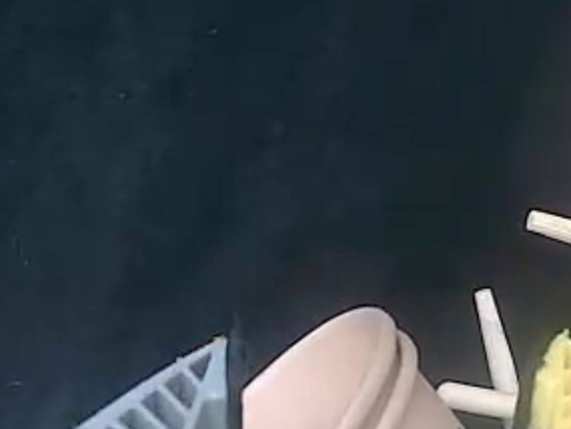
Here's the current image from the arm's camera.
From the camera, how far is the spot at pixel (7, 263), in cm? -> 22 cm
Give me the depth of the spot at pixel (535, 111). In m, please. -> 0.22 m
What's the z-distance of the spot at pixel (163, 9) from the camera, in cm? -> 22 cm
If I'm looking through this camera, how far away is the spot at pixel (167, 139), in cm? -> 22 cm
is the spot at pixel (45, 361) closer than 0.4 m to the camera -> Yep
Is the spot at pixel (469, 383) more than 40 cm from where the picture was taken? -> Nope
